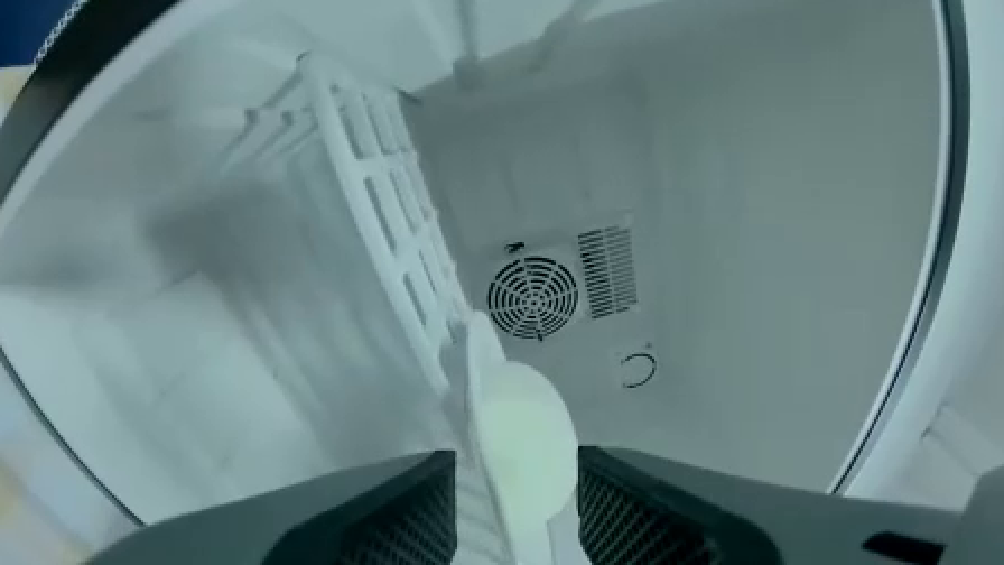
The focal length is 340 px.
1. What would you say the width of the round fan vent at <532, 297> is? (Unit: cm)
7.8 centimetres
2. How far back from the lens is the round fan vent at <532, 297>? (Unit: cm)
28.6 centimetres
